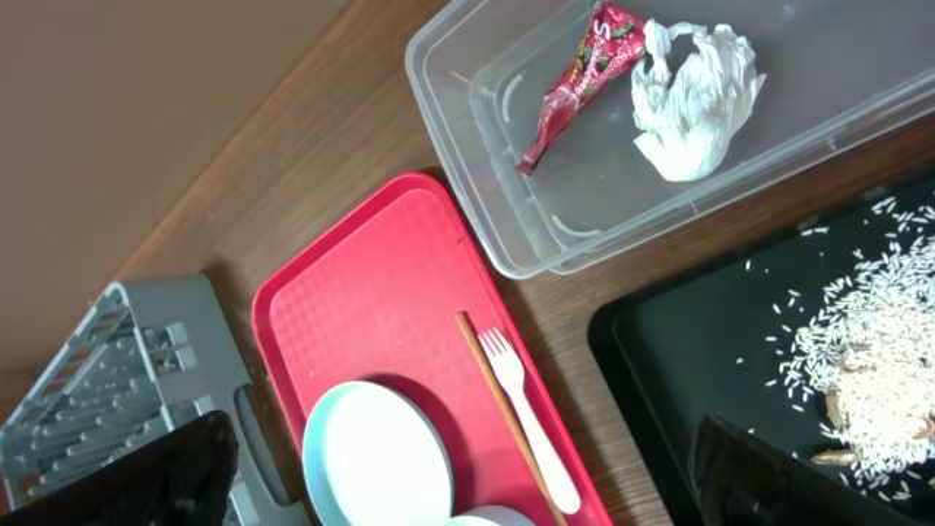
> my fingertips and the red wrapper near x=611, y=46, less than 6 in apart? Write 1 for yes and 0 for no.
0
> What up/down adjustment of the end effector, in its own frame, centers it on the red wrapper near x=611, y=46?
2.8 in up
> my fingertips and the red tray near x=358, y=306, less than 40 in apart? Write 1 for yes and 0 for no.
1
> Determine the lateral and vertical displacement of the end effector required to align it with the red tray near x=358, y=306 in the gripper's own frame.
4.3 in left; 6.8 in down
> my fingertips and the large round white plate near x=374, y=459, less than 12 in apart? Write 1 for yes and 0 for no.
0
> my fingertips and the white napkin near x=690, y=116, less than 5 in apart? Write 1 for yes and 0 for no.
0
